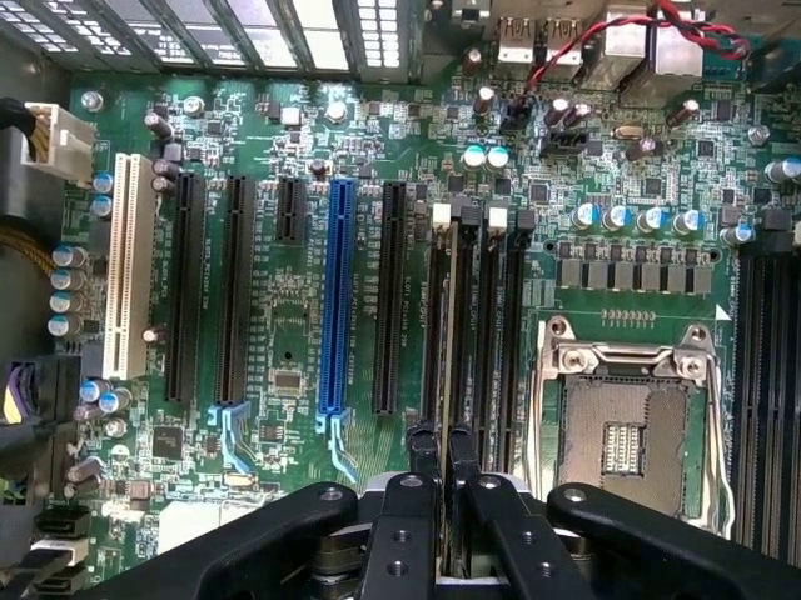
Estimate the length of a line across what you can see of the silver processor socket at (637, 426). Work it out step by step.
Real size ≈ 7.5 cm
Edge pixels: (529, 420), (720, 431)
Size in pixels = √((720 - 529)² + (431 - 420)²) = 191 px
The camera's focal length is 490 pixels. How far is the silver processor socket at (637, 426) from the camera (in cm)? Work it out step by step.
Depth = focal length × real size / size in pixels = 490 × 7.5 / 191 = 19.2 cm
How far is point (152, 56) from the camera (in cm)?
18.9
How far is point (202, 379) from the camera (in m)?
0.197
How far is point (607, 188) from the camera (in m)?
0.197
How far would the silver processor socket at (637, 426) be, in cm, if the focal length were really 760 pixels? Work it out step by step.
Depth = focal length × real size / size in pixels = 760 × 7.5 / 191 = 29.8 cm
